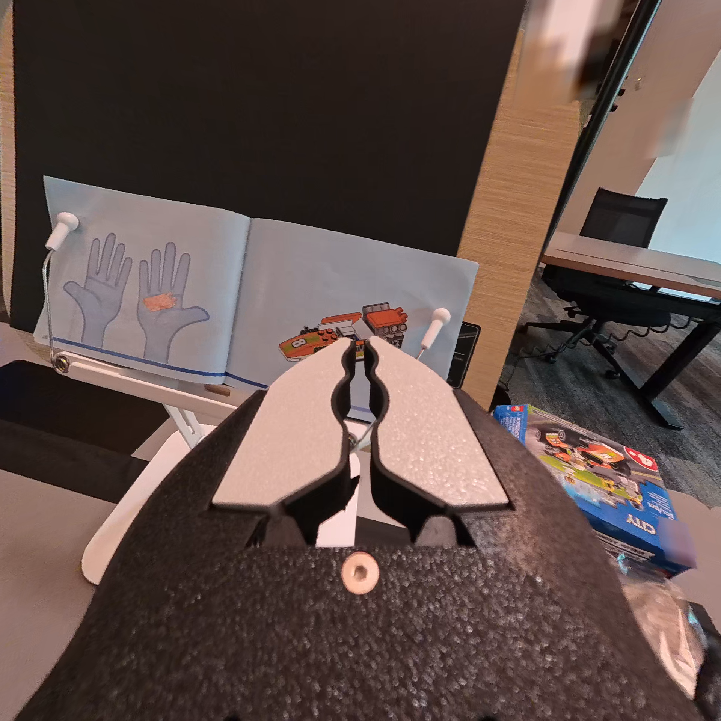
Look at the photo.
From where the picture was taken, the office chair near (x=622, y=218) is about 1.951 meters away.
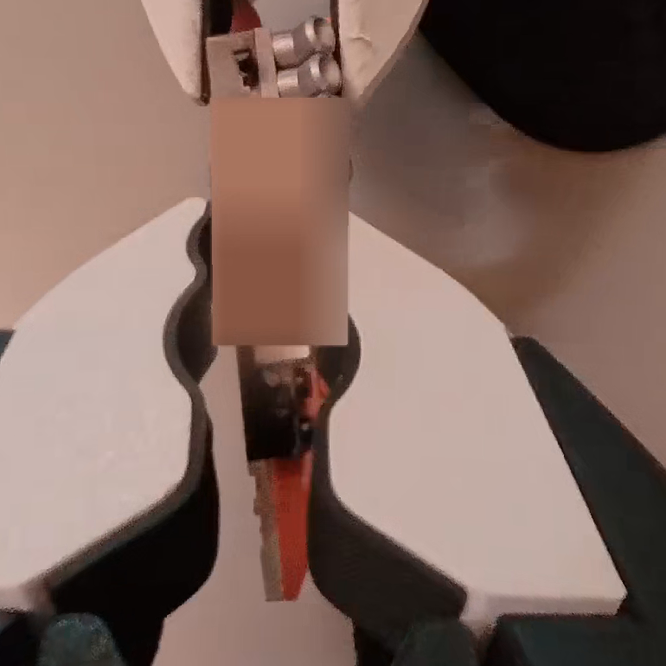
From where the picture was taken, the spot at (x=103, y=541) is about 0.067 meters away.
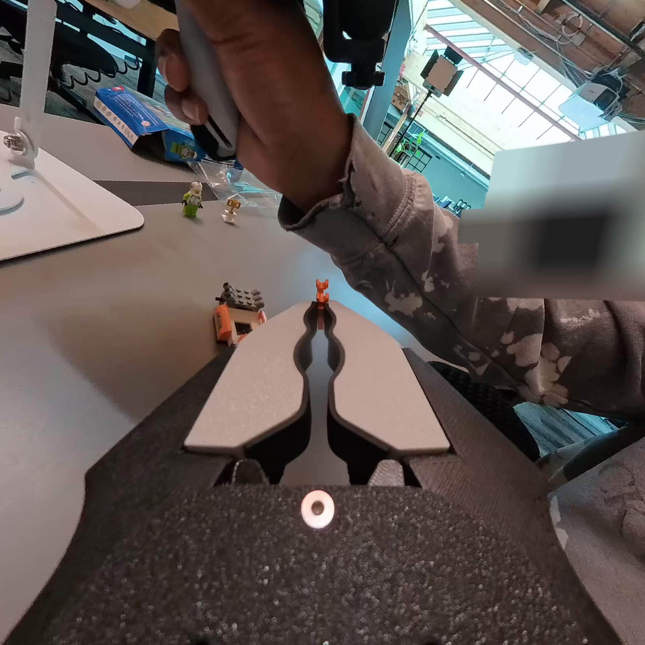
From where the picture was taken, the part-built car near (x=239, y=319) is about 0.250 meters away.
